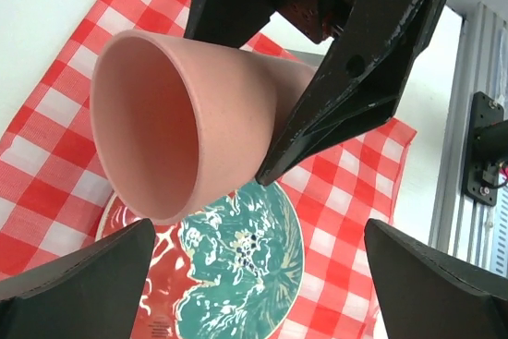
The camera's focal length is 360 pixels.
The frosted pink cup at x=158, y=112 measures 3 in across.
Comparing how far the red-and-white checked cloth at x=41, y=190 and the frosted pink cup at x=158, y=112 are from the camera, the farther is the red-and-white checked cloth.
